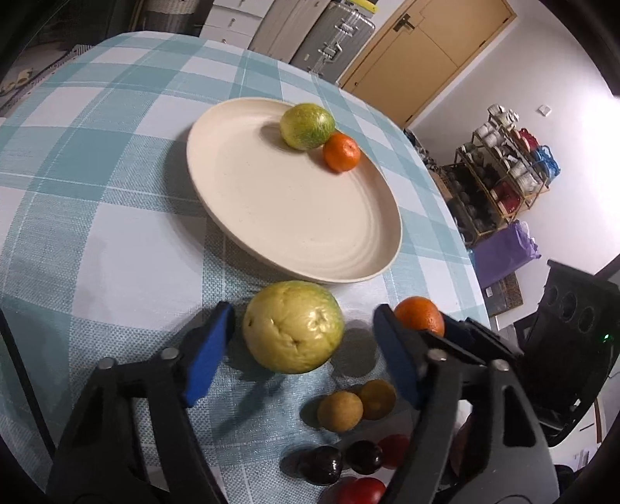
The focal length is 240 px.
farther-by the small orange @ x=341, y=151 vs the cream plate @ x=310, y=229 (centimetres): 3.5
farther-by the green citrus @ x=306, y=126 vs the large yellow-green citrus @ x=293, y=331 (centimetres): 10.2
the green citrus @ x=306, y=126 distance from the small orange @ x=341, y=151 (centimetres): 4.4
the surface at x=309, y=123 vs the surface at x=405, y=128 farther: surface at x=405, y=128
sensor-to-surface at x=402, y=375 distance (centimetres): 7.5
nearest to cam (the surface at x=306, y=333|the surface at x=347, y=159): surface at x=306, y=333
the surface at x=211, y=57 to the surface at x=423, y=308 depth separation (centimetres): 14.0
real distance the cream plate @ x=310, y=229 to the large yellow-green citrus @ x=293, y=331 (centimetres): 10.3
